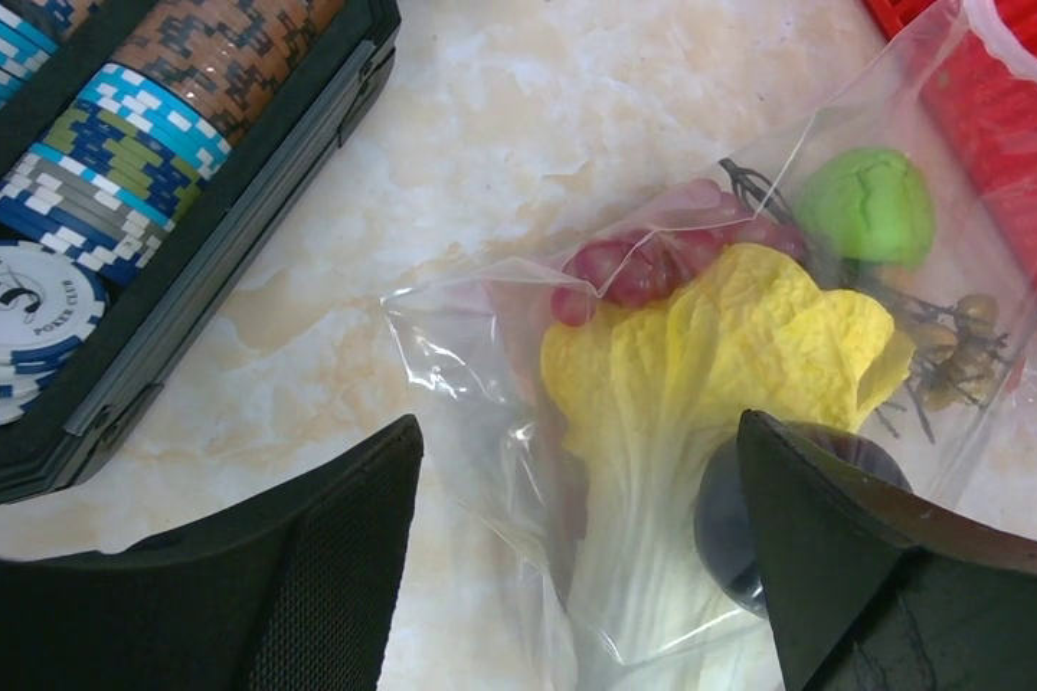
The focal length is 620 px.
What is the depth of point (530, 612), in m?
0.27
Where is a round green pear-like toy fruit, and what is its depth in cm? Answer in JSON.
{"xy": [863, 208], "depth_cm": 31.3}
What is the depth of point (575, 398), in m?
0.24
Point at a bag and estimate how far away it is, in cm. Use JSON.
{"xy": [588, 445], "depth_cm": 23.3}
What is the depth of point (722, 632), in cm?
20.4
